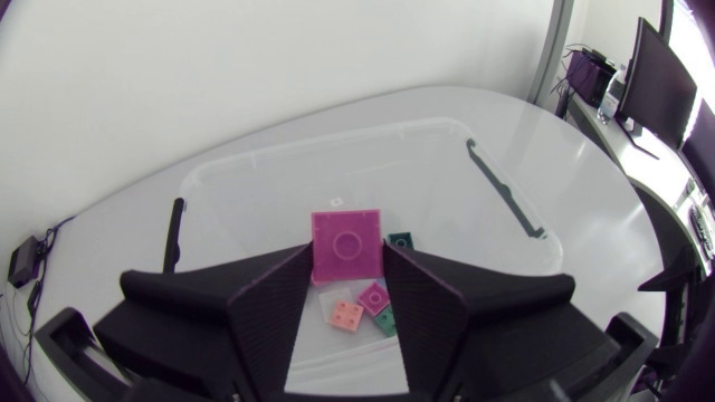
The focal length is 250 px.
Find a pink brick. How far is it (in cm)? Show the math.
Pixel: (346, 242)
Edges: (344, 212), (347, 281)
Size in pixels = sqrt((347 - 344)**2 + (281 - 212)**2) = 69 px
Physical size ~ 3.1 cm
Depth = focal length * physical size / size in pixels = 250 * 3.1 / 69 = 11.2 cm
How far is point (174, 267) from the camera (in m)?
0.136
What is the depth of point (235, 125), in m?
0.518
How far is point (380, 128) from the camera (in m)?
0.236
